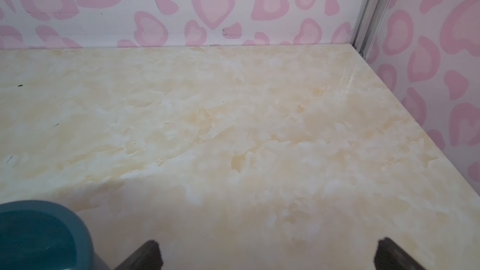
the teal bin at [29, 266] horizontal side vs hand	left
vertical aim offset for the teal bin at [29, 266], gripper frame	0.06 m down
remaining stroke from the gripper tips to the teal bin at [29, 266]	0.03 m
